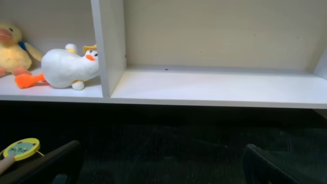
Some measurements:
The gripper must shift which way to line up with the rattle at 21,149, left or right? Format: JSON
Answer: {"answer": "left"}
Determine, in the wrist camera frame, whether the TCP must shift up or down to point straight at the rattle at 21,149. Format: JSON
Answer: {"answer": "down"}
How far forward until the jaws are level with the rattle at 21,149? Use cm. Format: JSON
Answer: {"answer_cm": 13.0}
